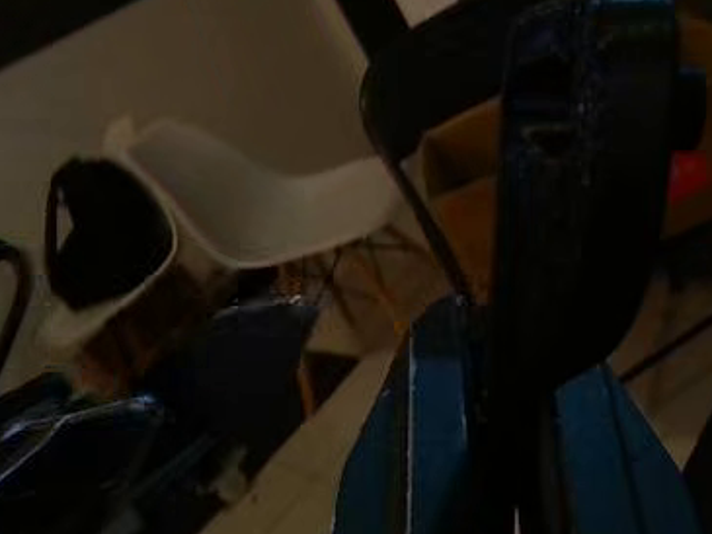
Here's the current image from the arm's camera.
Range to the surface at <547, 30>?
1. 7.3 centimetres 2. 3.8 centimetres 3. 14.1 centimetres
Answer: 1
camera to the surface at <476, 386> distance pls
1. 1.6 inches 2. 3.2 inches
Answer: 2
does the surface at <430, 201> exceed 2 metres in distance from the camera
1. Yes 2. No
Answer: 2
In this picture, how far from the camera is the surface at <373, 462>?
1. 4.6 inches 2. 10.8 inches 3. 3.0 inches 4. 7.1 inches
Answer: 3
